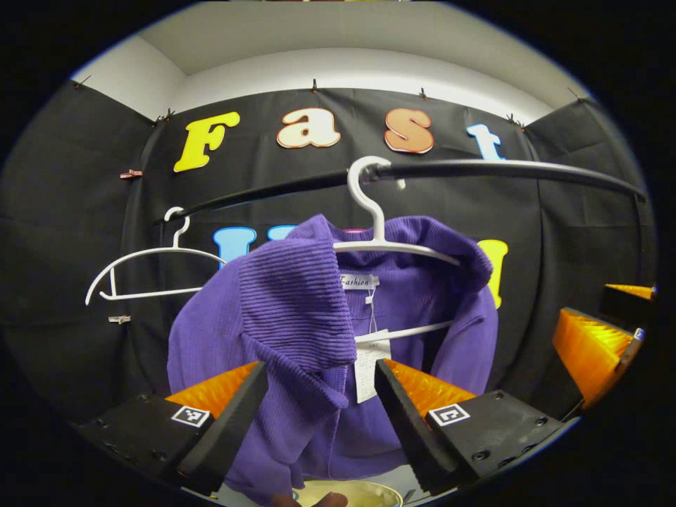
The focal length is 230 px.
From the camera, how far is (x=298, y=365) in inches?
6.03

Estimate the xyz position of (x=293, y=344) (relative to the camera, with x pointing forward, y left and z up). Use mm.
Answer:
(156, 33, -79)

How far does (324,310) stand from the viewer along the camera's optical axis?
149 millimetres

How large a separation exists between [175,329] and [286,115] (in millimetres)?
928

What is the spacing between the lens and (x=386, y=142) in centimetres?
73.5

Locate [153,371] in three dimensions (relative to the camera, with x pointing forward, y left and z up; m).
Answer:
(0.637, 0.851, -0.631)

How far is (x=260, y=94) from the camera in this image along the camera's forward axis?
0.744 m

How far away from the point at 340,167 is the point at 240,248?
18.45 inches

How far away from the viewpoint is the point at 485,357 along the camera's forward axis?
0.198m

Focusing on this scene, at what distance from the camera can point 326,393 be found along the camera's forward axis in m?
0.153

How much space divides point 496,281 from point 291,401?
2.648 ft

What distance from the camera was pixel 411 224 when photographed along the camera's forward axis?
0.722 ft

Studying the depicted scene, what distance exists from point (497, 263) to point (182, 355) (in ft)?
2.917

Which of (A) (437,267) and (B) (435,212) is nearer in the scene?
(A) (437,267)

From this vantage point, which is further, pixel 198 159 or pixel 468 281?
pixel 198 159

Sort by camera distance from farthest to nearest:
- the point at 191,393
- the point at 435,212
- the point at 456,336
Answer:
the point at 435,212
the point at 456,336
the point at 191,393

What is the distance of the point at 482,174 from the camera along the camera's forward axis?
162mm
